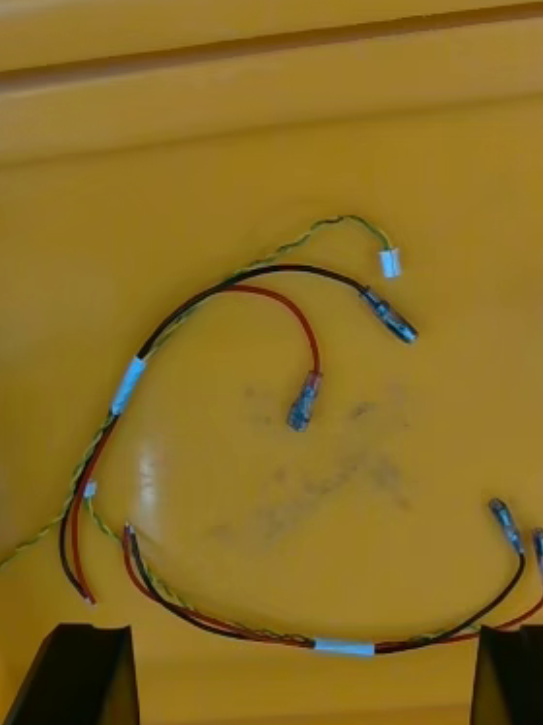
**Depth ordering question: the spot at pixel <415, 598> in front of the spot at pixel <311, 330> relative to the camera?**
Nope.

**From where the camera is, is the spot at pixel <80, 355> the more distant one compared to the spot at pixel <534, 80>?**
Yep.

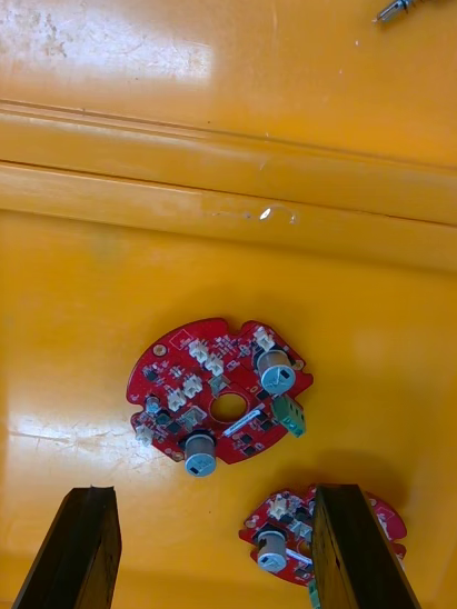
**Depth ordering question: the spot at pixel <264, 30> in front of the spot at pixel <421, 308> relative to the camera?**
Yep.

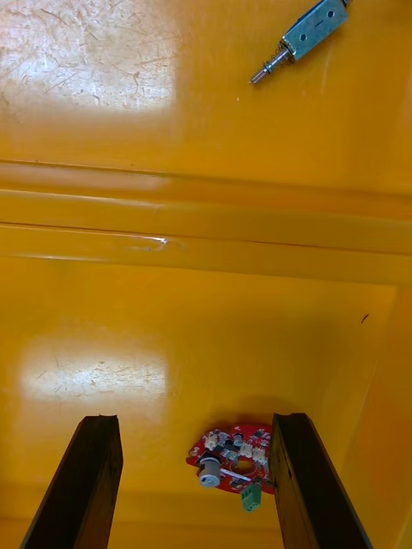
**Depth ordering question: the spot at pixel <342, 342> in front of the spot at pixel <394, 129> relative to the camera?**
Nope.

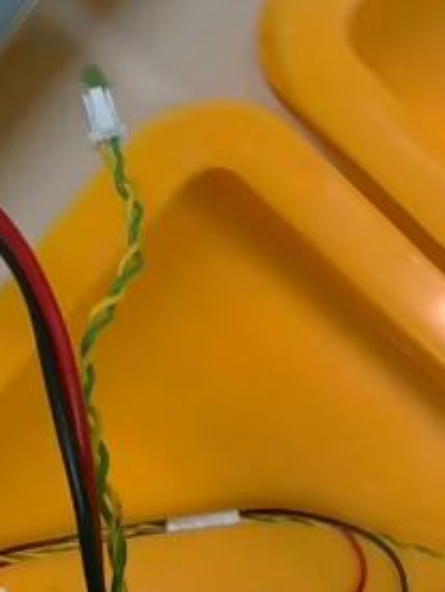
**Depth ordering question: the spot at pixel <351, 114> in front of the spot at pixel <396, 48> relative to the camera?**
Yep.

